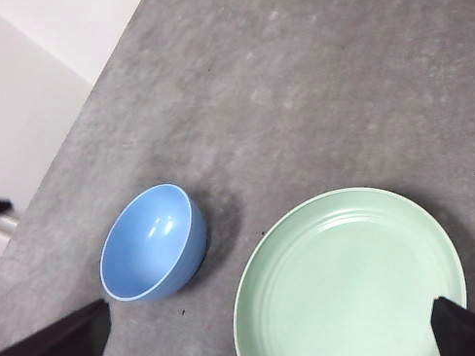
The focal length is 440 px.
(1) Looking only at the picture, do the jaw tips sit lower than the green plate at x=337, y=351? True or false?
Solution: False.
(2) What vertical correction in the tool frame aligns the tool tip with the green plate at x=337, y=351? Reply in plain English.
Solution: The gripper's vertical error to the green plate at x=337, y=351, expressed in its own frame, is 0.17 m down.
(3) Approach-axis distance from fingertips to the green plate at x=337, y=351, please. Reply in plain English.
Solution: The forward distance from the fingertips along the tool axis to the green plate at x=337, y=351 is 0.18 m.
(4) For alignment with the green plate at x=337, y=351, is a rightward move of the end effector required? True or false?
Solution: true
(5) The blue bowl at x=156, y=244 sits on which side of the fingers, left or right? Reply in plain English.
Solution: To reach the blue bowl at x=156, y=244, the hand has to go left.
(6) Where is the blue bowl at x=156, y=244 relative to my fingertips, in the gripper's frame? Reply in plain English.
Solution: In the tool frame, the offset from the fingertips to the blue bowl at x=156, y=244 is 0.14 m left, 0.16 m down and 0.37 m forward.
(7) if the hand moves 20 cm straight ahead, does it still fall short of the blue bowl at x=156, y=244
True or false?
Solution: true
